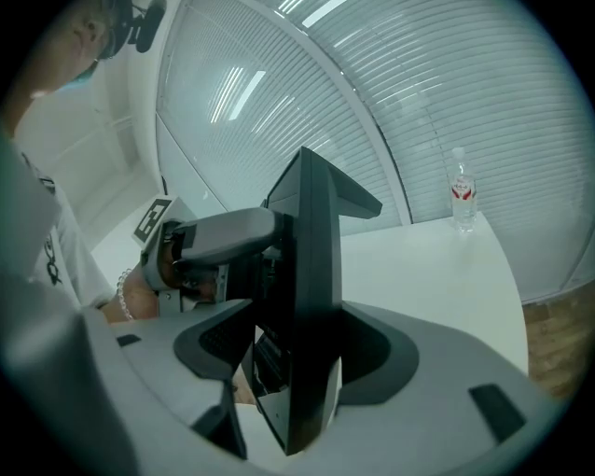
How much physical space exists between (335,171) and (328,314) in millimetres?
116

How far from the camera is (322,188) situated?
106 millimetres

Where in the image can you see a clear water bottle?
(463, 195)

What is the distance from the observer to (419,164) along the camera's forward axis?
314 mm

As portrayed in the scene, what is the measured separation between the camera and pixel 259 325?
11.6 centimetres

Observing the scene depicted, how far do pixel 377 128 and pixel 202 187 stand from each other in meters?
1.268

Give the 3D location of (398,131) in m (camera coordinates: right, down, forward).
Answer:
(0.286, -0.301, 0.287)

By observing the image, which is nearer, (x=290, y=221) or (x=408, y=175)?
(x=290, y=221)

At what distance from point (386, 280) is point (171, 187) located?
2.553m

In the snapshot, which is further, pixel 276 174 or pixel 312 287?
pixel 276 174

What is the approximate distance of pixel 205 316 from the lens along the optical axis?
0.225 feet

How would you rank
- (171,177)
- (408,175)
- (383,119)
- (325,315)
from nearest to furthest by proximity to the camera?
(325,315) < (383,119) < (408,175) < (171,177)

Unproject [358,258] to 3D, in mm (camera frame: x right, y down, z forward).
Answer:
(215, 71, 472)

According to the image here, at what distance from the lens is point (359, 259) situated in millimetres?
467

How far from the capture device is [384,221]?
0.500 m

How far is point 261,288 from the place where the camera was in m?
0.117

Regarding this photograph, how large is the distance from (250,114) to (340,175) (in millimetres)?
600

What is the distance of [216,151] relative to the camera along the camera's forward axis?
26.64 inches
